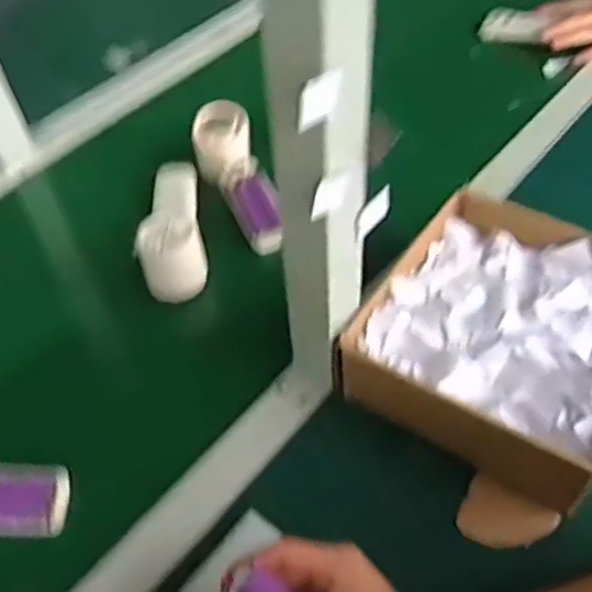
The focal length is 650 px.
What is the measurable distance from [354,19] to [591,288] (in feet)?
1.073

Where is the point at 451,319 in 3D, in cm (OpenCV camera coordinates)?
(12.3, 1.8, 50.7)

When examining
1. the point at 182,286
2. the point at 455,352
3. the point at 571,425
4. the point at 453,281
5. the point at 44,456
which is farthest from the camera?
the point at 44,456

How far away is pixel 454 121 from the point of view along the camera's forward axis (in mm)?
803

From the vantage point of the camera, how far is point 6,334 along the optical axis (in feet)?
2.715

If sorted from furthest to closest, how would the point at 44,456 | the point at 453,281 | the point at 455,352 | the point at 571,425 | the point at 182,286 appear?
1. the point at 44,456
2. the point at 182,286
3. the point at 453,281
4. the point at 455,352
5. the point at 571,425

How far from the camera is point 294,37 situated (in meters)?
0.322

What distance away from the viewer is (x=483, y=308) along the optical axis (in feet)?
1.705

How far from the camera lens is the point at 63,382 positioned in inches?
34.39

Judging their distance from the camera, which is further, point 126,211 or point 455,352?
point 126,211

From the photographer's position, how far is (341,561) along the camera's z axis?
1.227 ft

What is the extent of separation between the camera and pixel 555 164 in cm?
116.8

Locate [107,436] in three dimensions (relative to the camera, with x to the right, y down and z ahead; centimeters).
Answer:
(-26.3, 19.7, 90.8)

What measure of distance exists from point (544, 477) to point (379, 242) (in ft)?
1.533

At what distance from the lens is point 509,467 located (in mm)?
472

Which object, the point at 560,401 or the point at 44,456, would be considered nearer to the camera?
the point at 560,401

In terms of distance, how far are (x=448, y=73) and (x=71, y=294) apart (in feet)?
1.818

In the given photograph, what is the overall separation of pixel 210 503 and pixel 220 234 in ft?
0.950

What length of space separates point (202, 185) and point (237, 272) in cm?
10.5

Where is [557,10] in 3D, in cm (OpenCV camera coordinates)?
(34.2, -37.1, 87.1)

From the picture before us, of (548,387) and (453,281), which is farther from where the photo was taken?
(453,281)

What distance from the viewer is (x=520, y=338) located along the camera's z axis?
1.597ft

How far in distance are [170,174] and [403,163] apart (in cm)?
31.0
